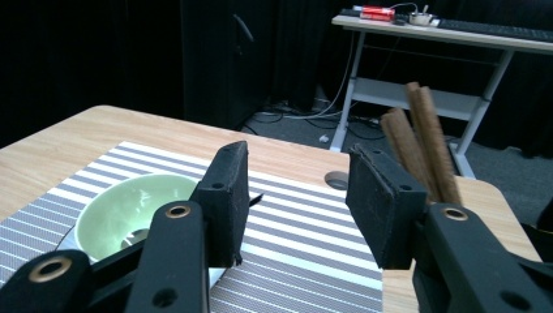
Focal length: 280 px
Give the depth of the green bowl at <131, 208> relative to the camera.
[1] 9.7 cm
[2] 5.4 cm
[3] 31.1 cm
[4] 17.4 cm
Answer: 3
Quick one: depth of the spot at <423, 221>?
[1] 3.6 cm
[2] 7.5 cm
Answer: 2
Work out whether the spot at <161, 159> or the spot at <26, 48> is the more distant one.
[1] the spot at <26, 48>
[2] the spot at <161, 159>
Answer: 1
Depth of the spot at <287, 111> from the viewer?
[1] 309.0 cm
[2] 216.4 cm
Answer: 2
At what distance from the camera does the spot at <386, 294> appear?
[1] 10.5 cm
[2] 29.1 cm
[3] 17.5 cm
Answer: 2
